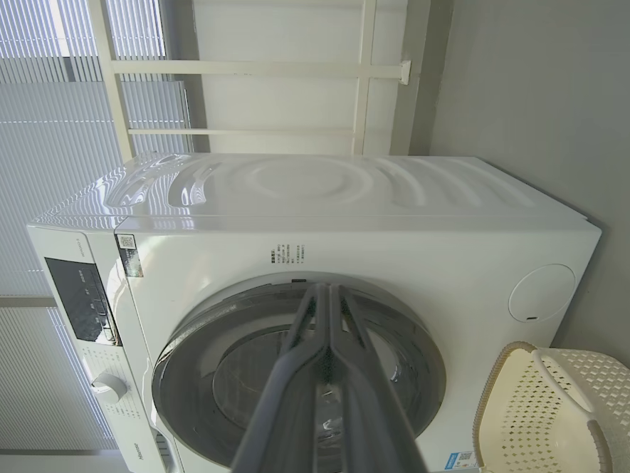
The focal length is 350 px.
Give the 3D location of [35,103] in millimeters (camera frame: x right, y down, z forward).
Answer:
(-807, -385, 999)

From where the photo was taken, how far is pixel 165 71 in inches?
34.83

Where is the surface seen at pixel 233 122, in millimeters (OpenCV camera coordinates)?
(-243, -341, 1057)

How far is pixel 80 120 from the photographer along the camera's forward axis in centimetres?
102.3

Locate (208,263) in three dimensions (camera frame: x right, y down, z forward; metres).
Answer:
(-0.131, 0.034, 0.438)

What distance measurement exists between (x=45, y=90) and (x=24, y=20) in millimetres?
179

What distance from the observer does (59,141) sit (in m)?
1.045

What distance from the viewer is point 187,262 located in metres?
0.437

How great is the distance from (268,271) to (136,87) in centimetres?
80.3

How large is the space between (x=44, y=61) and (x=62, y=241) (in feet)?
2.783

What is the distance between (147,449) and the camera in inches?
22.89

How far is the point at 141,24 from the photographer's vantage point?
2.959ft

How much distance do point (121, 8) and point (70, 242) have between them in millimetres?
757

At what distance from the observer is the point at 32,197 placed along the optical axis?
1.106 meters

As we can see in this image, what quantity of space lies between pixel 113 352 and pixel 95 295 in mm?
96

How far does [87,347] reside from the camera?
0.498 metres

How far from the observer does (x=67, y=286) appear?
17.85 inches
